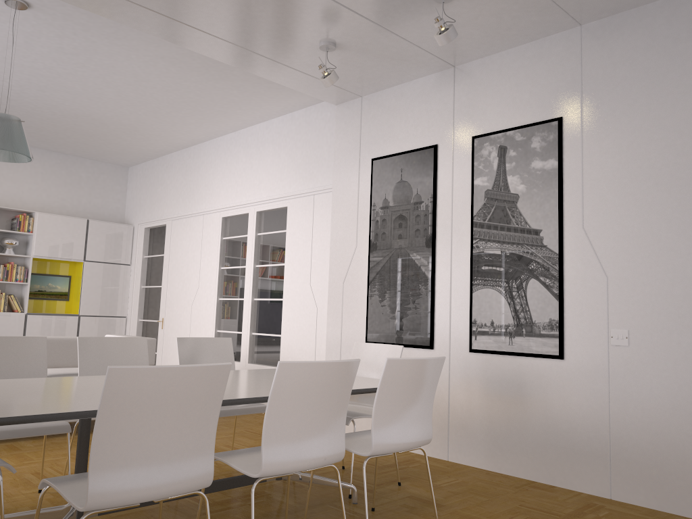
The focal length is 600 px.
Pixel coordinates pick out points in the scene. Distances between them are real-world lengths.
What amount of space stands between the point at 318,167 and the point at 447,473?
353 cm

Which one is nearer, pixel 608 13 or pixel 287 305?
pixel 608 13

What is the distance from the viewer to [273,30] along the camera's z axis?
15.4 feet

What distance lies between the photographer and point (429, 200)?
17.2 ft

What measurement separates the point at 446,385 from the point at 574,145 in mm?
2132

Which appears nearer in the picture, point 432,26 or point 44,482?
point 44,482

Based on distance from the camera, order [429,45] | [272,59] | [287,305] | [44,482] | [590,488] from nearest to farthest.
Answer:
1. [44,482]
2. [590,488]
3. [429,45]
4. [272,59]
5. [287,305]

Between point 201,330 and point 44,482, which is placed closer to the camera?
point 44,482

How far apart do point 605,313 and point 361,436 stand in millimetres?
1963

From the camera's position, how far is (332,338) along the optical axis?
5.93 m

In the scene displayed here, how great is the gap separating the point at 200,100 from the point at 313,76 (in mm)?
1819

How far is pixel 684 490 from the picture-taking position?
363 centimetres

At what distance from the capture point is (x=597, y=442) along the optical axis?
402cm

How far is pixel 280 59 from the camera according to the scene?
5.20 m

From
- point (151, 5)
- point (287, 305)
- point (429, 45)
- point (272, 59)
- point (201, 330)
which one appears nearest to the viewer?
point (151, 5)

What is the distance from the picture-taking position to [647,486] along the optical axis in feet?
12.4

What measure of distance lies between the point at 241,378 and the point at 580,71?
3234 millimetres

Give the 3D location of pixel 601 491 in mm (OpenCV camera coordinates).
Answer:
(1689, 1620, 3966)

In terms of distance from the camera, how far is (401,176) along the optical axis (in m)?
5.51

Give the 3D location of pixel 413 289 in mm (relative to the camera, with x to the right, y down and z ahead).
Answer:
(590, 374, 5259)

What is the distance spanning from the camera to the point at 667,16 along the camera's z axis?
13.1 ft

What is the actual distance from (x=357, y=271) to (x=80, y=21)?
3254mm

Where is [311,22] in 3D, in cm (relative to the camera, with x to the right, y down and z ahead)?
(-26, -170, 454)
